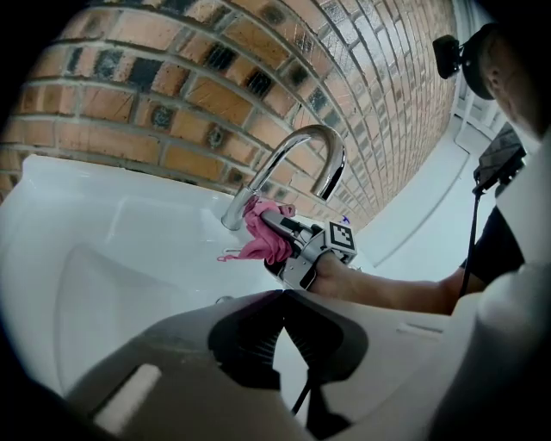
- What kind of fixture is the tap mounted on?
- A white sink
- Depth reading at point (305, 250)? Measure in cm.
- The camera is 20.6cm from point (305, 250).
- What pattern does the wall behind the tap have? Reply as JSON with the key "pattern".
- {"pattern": "brick"}
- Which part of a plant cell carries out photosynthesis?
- The chloroplast
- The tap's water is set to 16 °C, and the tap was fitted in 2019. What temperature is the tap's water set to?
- The tap's water is set to 16 °C.
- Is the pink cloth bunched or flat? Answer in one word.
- Bunched
